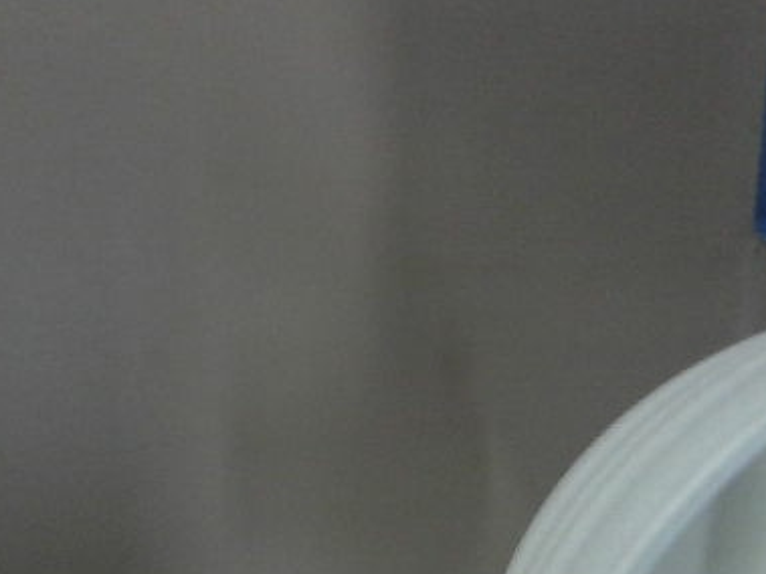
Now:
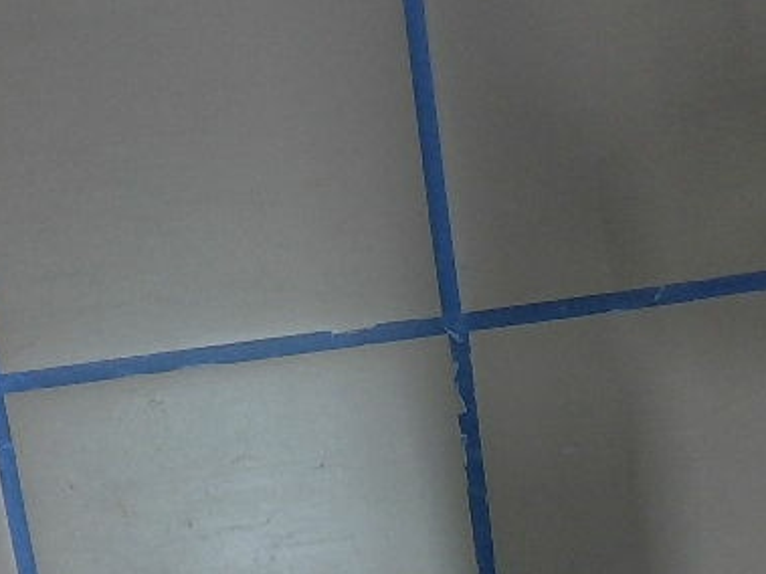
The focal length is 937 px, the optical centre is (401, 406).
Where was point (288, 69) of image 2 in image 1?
out of view
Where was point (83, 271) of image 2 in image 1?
out of view
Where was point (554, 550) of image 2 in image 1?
out of view
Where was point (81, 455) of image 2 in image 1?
out of view
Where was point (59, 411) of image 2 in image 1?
out of view
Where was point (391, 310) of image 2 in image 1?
out of view
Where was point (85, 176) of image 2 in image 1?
out of view
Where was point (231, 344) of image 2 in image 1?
out of view
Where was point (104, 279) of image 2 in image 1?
out of view
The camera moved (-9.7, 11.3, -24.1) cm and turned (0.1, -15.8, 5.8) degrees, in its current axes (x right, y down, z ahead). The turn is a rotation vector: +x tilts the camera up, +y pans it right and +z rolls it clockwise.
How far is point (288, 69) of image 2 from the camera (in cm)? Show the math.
In image 1: out of view, so can't triangulate
Depth by eye ≈ 45.7 cm
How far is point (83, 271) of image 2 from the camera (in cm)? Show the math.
In image 1: out of view, so can't triangulate
Depth by eye ≈ 47.1 cm
